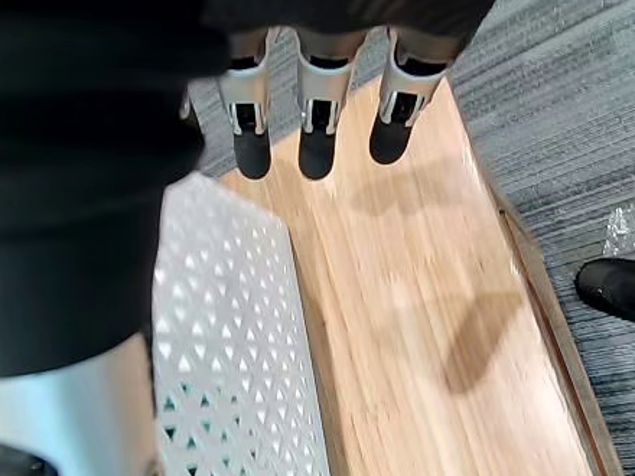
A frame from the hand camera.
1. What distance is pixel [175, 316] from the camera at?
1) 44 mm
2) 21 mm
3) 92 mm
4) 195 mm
4
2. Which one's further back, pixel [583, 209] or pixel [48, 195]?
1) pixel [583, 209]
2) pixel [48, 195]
1
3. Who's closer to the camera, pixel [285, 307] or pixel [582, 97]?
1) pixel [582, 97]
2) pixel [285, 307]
2
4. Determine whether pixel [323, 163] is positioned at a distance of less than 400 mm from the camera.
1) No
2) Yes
2
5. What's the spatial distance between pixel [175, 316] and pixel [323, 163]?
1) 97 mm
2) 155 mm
1
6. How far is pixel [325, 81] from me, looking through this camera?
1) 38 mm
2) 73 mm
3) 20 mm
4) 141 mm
4
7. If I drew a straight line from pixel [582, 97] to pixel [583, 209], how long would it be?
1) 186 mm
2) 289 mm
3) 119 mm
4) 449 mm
1
